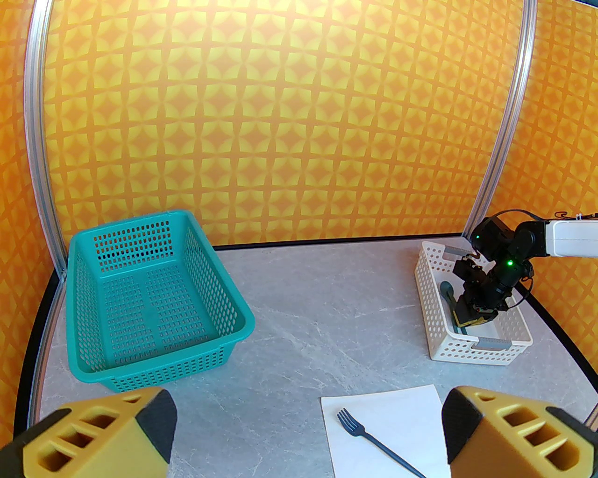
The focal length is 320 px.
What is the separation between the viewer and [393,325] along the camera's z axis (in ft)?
1.853

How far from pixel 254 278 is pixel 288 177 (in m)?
0.230

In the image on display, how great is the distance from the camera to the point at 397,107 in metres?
0.642

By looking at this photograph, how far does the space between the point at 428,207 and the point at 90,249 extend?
2.802 feet

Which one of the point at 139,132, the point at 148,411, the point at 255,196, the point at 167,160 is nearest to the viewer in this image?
the point at 148,411

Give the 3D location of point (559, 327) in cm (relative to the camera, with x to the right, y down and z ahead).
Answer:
(72.2, 21.7, 61.2)

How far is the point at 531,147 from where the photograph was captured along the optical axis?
2.210 feet

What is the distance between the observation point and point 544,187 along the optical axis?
0.654 metres

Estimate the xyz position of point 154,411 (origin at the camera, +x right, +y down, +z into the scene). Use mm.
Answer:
(-44, 49, 77)

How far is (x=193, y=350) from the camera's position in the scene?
0.343 m

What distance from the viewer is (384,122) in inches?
25.80

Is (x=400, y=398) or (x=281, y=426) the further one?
(x=400, y=398)

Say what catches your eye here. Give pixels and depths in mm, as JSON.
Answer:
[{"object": "paper napkin", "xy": [407, 421], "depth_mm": 396}, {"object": "spoon", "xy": [447, 289], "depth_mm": 652}, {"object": "grey marbled worktop", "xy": [327, 303], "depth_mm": 594}, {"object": "white tray", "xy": [459, 355], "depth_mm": 477}, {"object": "fork", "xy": [373, 441], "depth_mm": 363}, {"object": "teal basket", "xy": [154, 369], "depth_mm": 312}]

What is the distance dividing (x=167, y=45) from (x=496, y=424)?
63.1 cm

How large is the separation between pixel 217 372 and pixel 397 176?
60.9 centimetres

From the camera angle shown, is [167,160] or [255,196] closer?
[167,160]

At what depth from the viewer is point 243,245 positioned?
72.7cm

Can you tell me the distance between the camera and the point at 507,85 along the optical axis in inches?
26.02
